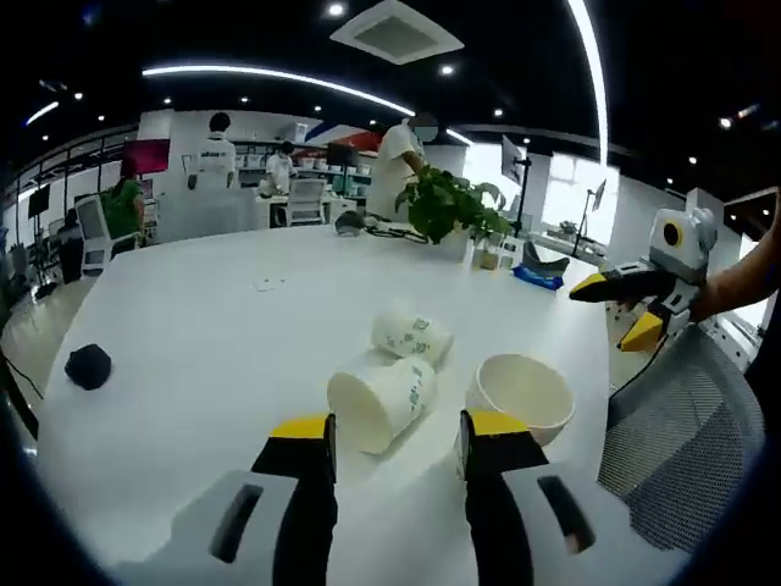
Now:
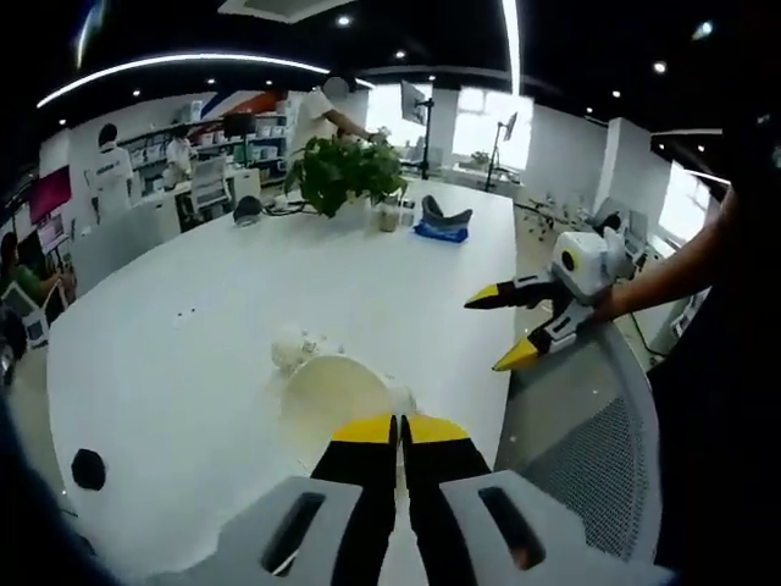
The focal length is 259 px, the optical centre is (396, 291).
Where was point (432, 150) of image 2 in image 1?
[524, 215]
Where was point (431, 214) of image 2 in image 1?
[530, 257]
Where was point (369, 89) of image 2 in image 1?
[466, 146]
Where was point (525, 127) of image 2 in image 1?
[612, 198]
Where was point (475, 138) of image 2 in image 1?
[564, 208]
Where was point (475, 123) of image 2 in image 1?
[565, 192]
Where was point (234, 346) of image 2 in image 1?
[322, 320]
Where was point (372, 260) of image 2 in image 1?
[474, 287]
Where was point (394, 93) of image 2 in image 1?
[493, 151]
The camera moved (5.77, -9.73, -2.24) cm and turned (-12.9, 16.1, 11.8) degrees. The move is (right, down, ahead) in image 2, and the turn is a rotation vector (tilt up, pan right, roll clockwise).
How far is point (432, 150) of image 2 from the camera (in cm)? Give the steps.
Same point in image 1: (524, 215)
Lens distortion: too large to triangulate
Estimated depth ≈ 414.1 cm
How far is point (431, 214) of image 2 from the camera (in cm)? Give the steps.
Same point in image 1: (530, 257)
Lens distortion: too large to triangulate
Estimated depth ≈ 80.6 cm
